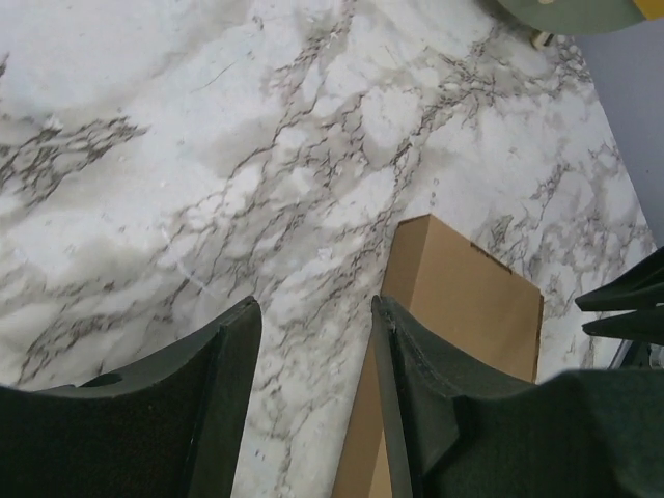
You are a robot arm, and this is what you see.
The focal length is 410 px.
**Question:** Tell me the sideways distance I'd have to cover to line up with the box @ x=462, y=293. (in millimetres)
**Answer:** 89 mm right

